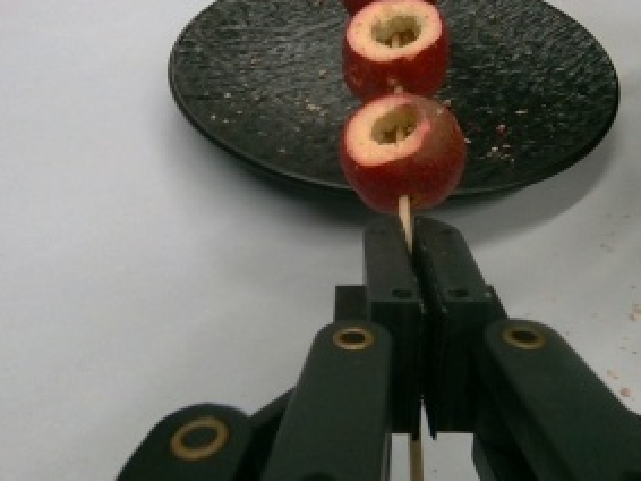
real distance the thin wooden skewer at x=404, y=218 to the surface at x=257, y=248: 9.1 cm.
the thin wooden skewer at x=404, y=218 farther than the surface at x=494, y=334 by: 3.0 cm.
line length the surface at x=211, y=155 to the surface at x=574, y=346: 15.9 cm.
distance to the surface at x=211, y=155 minus distance to the surface at x=130, y=282: 4.5 cm.
the surface at x=485, y=364 depth value: 6.6 cm.
farther object (the surface at x=488, y=203 | the surface at x=574, y=346): The surface at x=488, y=203.
point-to-point distance the surface at x=130, y=282–the surface at x=488, y=203: 13.6 cm.
viewer distance to the surface at x=257, y=248: 18.0 cm.
